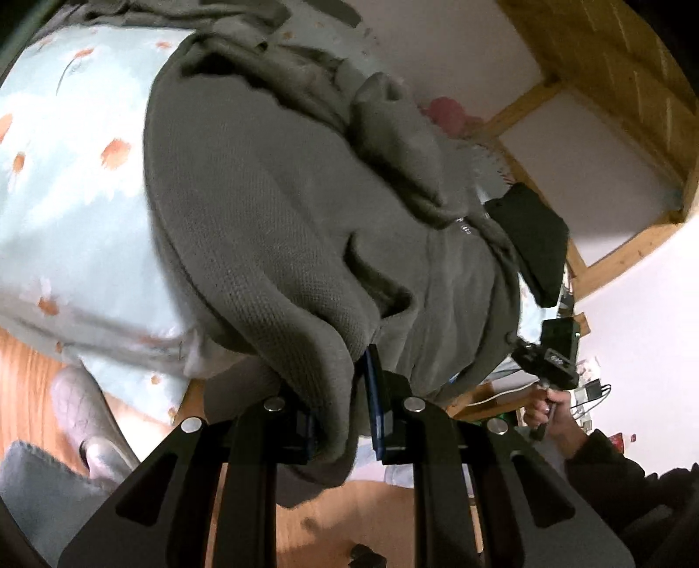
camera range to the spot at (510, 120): 1088 mm
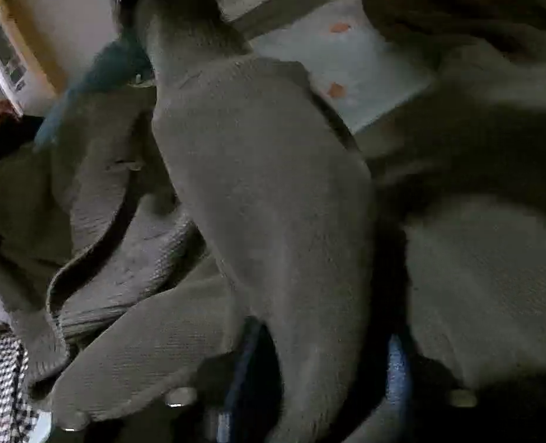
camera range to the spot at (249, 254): 114 mm
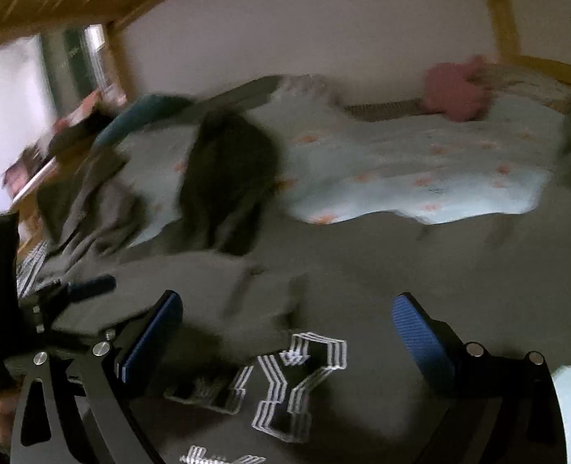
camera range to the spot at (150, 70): 911 mm
